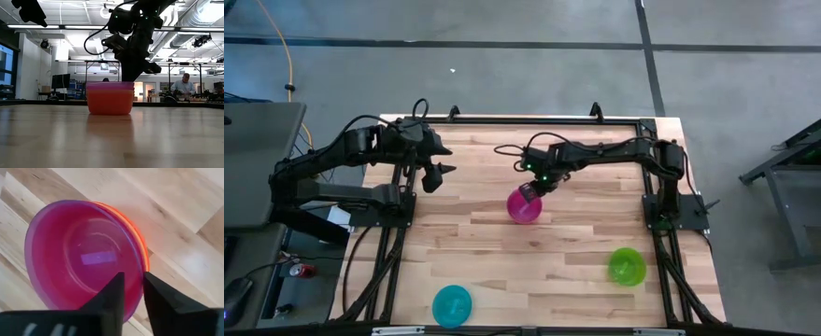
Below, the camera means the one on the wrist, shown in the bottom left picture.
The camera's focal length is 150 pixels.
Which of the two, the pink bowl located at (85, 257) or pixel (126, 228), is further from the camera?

The pink bowl located at (85, 257) is further.

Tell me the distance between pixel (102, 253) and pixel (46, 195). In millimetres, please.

Estimated: 131 mm.

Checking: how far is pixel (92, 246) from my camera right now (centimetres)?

15.3 cm.

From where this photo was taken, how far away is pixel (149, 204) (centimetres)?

Its depth is about 16.4 cm.

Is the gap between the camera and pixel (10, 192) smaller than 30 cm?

Yep.

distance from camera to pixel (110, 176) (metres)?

Roughly 0.172 m.

